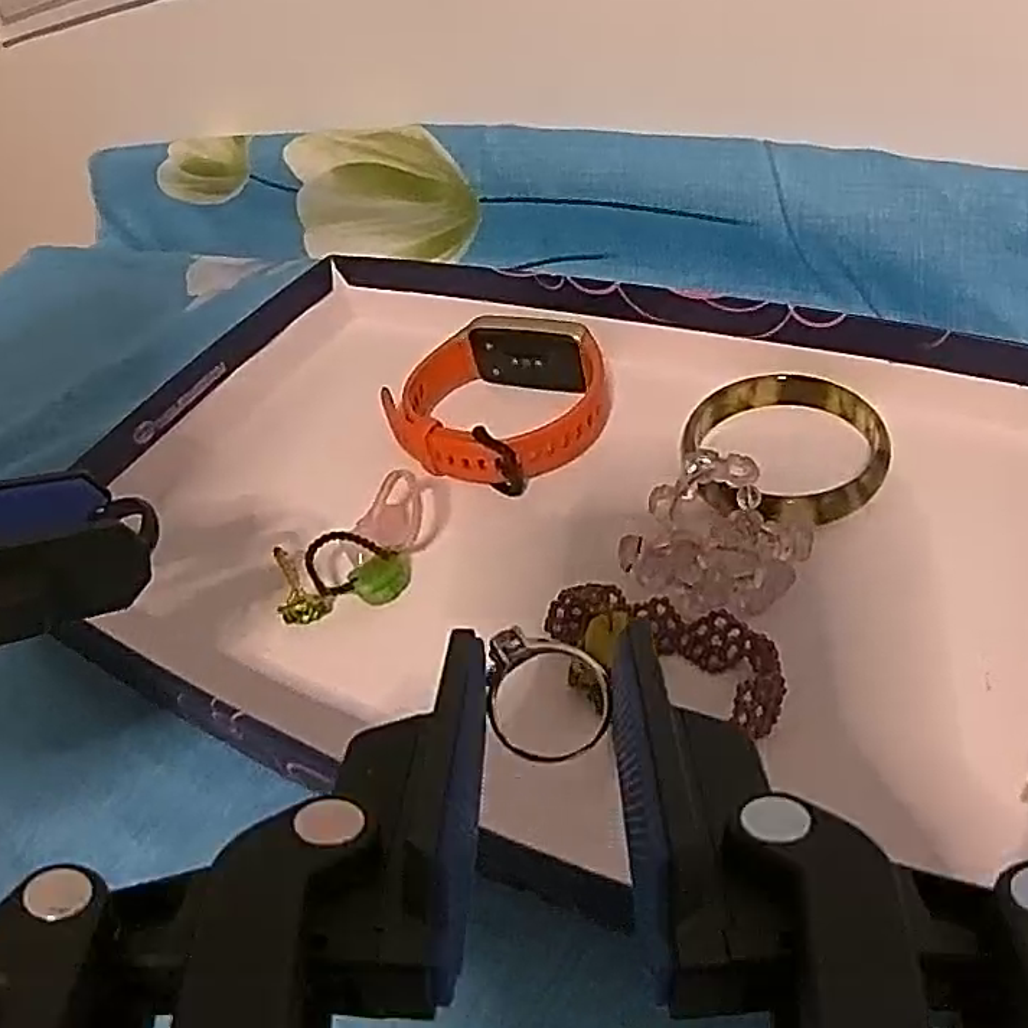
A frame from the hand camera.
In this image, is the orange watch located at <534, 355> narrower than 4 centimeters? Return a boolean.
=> false
